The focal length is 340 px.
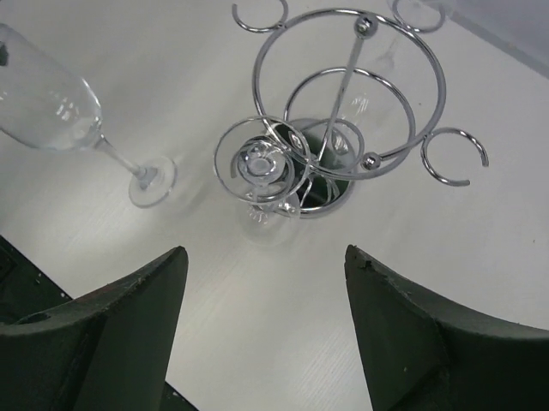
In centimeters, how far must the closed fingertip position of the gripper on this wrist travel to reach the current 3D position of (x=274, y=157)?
11.5

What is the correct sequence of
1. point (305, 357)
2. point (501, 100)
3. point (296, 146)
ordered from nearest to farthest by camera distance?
point (296, 146), point (305, 357), point (501, 100)

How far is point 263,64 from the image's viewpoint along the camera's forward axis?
0.533 meters

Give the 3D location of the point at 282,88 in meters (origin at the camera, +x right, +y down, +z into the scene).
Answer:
(0.013, -0.187, 0.523)

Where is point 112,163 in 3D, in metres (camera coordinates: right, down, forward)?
(-0.240, -0.066, 0.497)

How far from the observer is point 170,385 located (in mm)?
432

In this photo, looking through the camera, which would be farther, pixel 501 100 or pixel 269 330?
pixel 501 100

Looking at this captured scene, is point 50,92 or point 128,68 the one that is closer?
point 50,92

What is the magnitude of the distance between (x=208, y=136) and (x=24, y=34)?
1.177 ft

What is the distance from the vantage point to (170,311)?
0.121 meters

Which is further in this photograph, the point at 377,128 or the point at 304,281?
the point at 377,128

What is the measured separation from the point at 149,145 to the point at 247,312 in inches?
11.18

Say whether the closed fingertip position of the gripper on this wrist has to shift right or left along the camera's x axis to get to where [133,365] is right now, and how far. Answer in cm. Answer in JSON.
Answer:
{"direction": "left", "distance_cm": 3.4}

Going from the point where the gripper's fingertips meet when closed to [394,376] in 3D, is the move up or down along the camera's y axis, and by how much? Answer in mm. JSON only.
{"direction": "down", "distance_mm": 26}

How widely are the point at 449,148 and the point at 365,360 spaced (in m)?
0.471

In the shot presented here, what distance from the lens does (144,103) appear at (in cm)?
51.8

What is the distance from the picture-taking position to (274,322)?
449 mm

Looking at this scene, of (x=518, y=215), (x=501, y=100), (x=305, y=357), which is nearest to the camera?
(x=305, y=357)

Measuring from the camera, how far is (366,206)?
0.483 metres

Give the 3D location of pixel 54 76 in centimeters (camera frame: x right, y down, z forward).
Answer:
(-17.9, -10.8, 27.1)

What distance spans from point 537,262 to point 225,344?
447 mm

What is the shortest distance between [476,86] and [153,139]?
511 mm

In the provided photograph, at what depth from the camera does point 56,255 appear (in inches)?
18.38

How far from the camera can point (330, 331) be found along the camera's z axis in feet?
1.465

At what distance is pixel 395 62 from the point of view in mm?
534

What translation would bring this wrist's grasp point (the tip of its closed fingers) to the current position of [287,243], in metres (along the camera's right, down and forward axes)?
(0.022, 0.029, 0.323)
